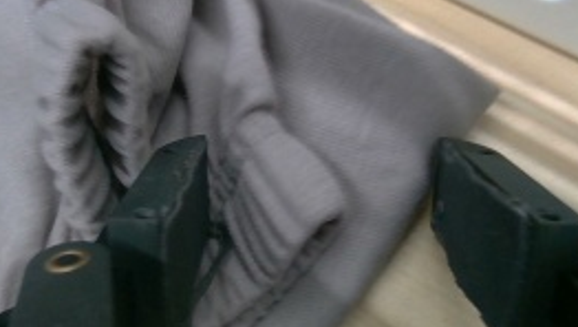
nearer the camera? the spot at (338, 142) or the spot at (563, 306)
spot at (563, 306)
nearer the camera? the spot at (501, 312) or the spot at (312, 107)
spot at (501, 312)
nearer the camera? the spot at (559, 283) or the spot at (140, 71)
spot at (559, 283)
Quick one: depth of the spot at (120, 107)? Report lengths in millimetres. No need to be exact.
91
How much distance lies between the spot at (312, 107) and the spot at (559, 283), point to point? Report lengths in millimetres. No need to be exact.
53
